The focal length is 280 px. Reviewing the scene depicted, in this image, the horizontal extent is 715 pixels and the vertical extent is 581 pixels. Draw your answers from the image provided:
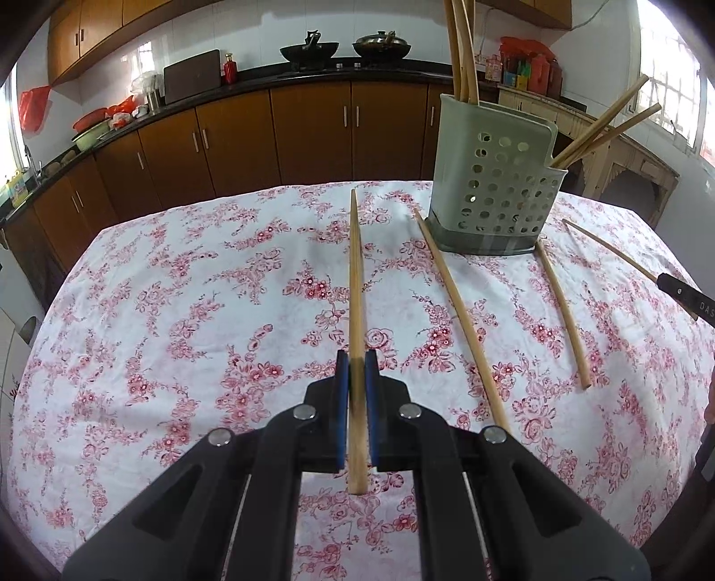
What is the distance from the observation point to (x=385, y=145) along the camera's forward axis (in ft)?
4.18

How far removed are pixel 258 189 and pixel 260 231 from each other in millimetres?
1246

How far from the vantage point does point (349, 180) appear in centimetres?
140.5

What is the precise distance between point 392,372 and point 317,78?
4.328 feet

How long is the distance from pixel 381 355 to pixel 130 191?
178.4cm

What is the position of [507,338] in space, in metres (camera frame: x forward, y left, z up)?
(0.189, -0.118, -0.037)

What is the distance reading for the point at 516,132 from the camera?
0.538 feet

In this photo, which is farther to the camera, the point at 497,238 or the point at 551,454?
the point at 497,238

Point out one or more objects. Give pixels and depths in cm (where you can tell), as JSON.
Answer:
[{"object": "long wooden chopstick", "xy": [356, 276]}, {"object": "pale green perforated holder", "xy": [496, 196], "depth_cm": 21.3}]

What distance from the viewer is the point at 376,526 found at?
10.7 centimetres

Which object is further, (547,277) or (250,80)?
(250,80)

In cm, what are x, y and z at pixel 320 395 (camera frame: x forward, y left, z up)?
(9.0, 1.3, -3.6)

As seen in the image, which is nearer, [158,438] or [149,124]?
[158,438]

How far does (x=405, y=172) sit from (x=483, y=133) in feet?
4.45

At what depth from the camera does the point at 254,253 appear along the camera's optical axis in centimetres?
25.9

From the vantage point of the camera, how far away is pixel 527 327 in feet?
0.64

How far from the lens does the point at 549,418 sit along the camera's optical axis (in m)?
0.14

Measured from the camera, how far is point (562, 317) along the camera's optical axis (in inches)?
7.90
